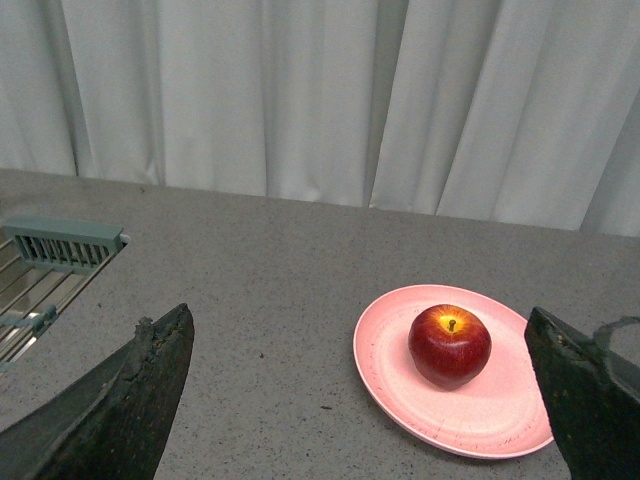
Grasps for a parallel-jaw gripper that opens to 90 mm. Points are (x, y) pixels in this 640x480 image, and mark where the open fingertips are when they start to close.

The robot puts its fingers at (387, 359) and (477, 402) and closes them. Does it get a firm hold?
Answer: No

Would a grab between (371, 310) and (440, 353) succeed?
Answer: No

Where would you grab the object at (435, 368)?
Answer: [[405, 331], [492, 362]]

